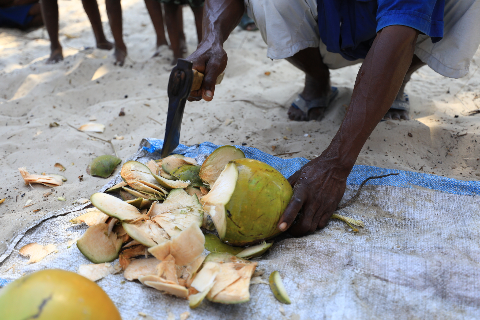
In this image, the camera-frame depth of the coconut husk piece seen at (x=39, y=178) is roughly thirty-nine inches.
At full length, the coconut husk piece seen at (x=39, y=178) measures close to four inches.
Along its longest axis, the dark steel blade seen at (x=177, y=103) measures eight inches.
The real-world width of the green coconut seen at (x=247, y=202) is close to six inches.
